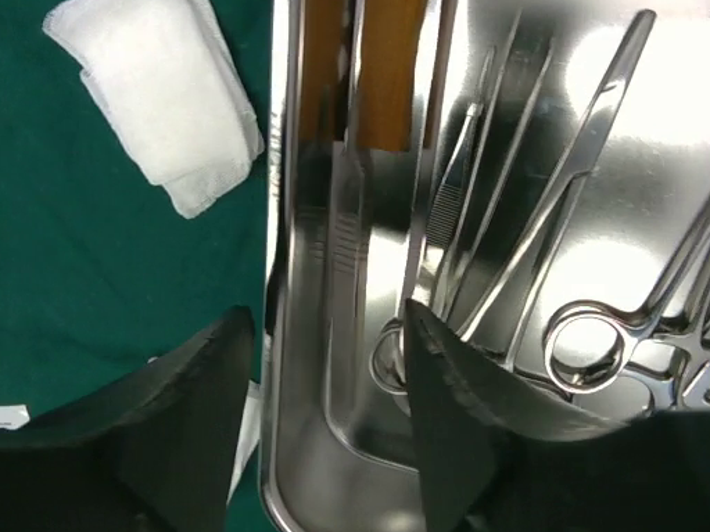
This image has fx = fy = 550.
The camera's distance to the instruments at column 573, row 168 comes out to 15.1 cm.
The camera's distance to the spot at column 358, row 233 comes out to 18.1 cm.
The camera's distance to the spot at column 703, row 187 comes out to 14.3 cm.
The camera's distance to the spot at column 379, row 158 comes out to 16.7 cm.
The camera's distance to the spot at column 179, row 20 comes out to 16.9 cm.
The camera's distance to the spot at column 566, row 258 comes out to 16.1 cm.
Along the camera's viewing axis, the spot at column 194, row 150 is 18.6 cm out.
